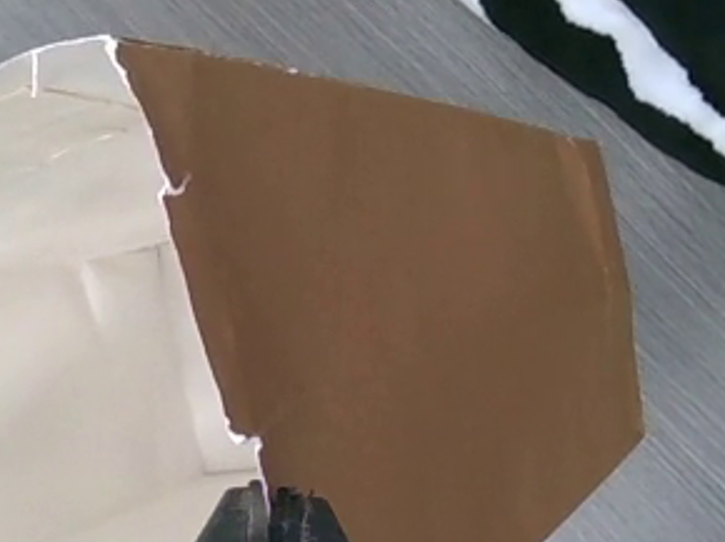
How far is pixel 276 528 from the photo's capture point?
120 mm

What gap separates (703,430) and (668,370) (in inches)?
1.25

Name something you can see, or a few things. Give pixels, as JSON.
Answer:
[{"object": "brown paper bag", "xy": [398, 323]}]

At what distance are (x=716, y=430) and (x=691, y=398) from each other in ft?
0.061

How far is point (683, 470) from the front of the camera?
45.0cm

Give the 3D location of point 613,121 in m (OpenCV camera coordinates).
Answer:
(0.113, -0.067, 0.464)

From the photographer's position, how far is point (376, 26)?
0.474m

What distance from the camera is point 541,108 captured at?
466mm

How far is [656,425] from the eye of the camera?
45.1 cm

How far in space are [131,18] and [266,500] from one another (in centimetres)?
39.1

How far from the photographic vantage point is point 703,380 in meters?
0.452

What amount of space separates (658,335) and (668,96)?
105 mm

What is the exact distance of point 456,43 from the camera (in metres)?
0.471

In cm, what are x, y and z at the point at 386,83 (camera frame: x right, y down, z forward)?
(1.0, -8.6, 47.1)

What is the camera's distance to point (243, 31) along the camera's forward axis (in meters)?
0.477
